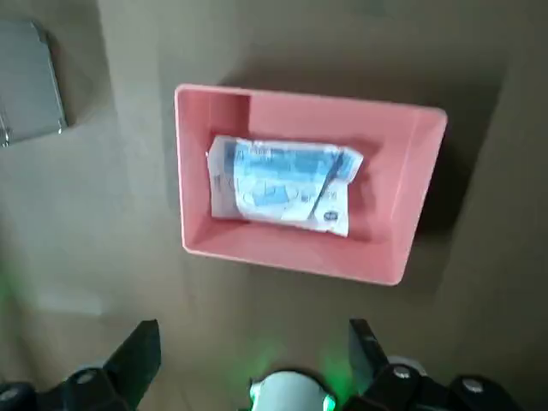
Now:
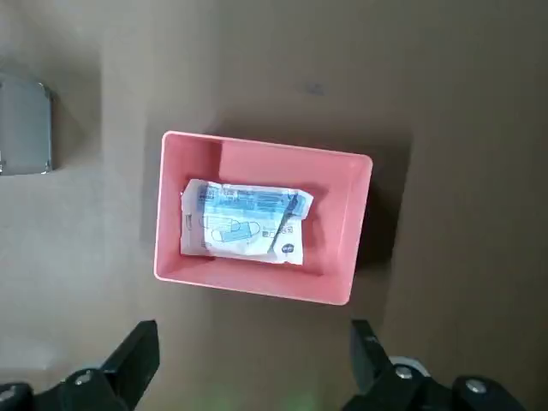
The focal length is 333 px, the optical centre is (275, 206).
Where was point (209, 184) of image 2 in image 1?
[237, 142]
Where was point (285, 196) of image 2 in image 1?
[328, 156]
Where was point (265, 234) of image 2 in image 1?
[304, 199]
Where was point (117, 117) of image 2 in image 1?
[126, 62]
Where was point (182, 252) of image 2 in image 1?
[214, 215]
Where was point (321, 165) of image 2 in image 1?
[375, 115]
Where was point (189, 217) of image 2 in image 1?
[218, 178]
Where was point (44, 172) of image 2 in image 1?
[59, 130]
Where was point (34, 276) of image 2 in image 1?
[72, 235]
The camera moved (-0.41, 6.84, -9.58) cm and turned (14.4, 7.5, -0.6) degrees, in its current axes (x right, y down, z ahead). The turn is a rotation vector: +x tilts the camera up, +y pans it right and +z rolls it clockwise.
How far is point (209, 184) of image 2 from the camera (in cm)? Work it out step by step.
Same point in image 1: (237, 142)
Lens distortion: small
With the camera's turn undone = (237, 142) rotated by (-14.4, -7.5, 0.6) degrees = (193, 225)
Disparity in y = 225 - 184 = 41 px
Pixels from centre = 225 - 206 = 19 px
Depth = (focal length × move down - pixels from centre × move ahead) / disparity = (333 × 6.84 - 19 × (-9.58)) / 41 = (2277.72 - (-182.02)) / 41 = 2459.74 / 41 = 60.0 cm
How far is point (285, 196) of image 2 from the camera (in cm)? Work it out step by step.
Same point in image 1: (328, 156)
Lens distortion: small
With the camera's turn undone = (328, 156) rotated by (-14.4, -7.5, 0.6) degrees = (284, 241)
Disparity in y = 241 - 196 = 45 px
Pixels from centre = 241 - 206 = 35 px
Depth = (focal length × move down - pixels from centre × move ahead) / disparity = (333 × 6.84 - 35 × (-9.58)) / 45 = (2277.72 - (-335.3)) / 45 = 2613.02 / 45 = 58.1 cm
